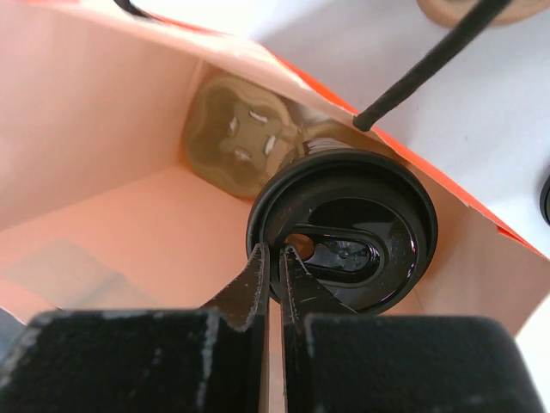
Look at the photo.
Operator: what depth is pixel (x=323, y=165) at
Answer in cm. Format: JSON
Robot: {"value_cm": 14.9}
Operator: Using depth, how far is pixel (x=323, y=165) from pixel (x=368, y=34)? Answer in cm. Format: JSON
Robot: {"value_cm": 22.4}
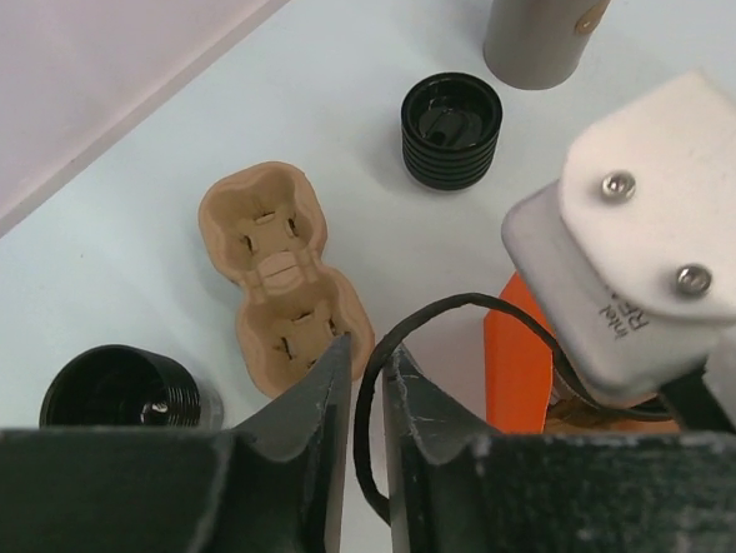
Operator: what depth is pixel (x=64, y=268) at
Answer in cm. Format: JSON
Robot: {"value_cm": 50.2}
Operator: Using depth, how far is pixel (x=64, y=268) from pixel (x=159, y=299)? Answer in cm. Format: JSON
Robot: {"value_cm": 11.3}
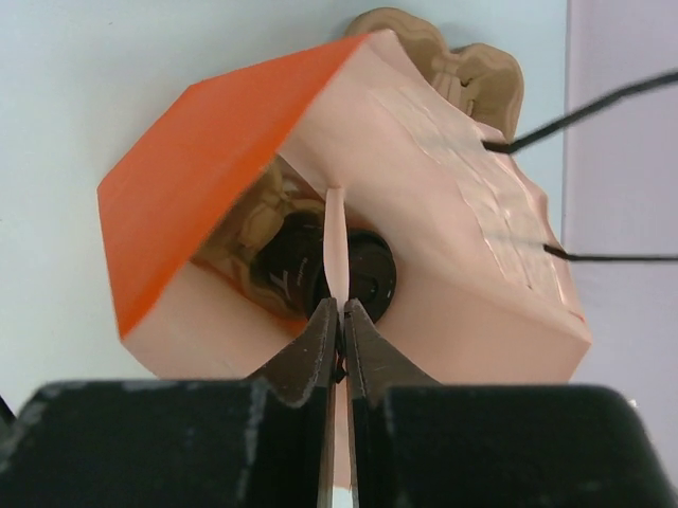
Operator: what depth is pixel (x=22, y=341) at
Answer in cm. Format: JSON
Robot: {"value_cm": 32.0}
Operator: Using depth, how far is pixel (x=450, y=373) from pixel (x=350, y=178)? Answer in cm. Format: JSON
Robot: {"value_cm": 14.5}
